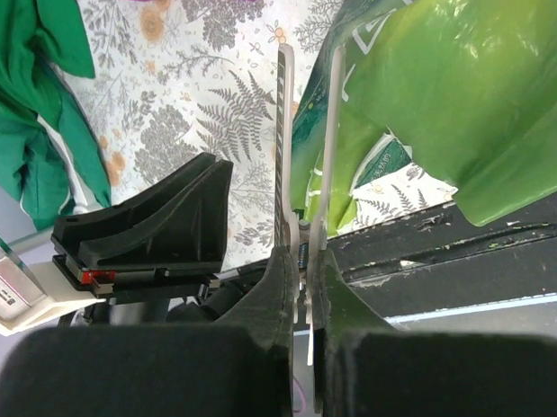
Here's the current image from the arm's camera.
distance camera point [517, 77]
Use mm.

139 millimeters

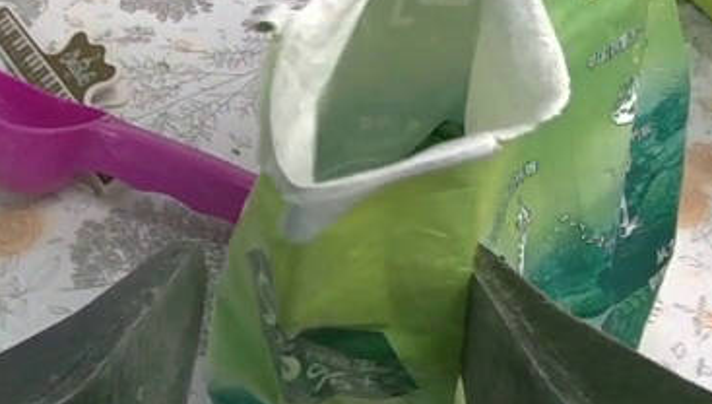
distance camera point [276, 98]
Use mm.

121 millimeters

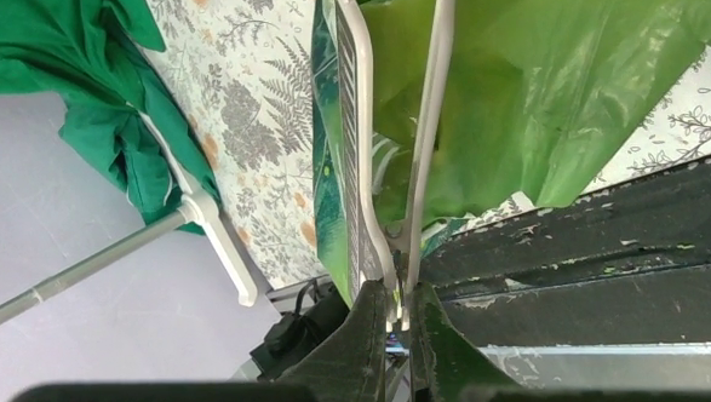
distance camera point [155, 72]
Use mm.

748 millimeters

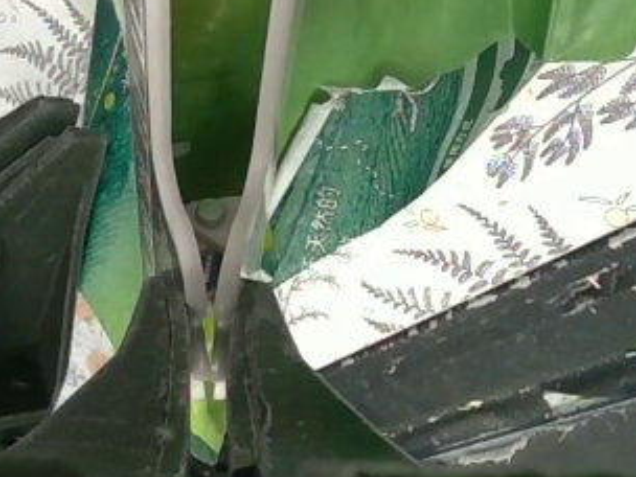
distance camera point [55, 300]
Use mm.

239 millimeters

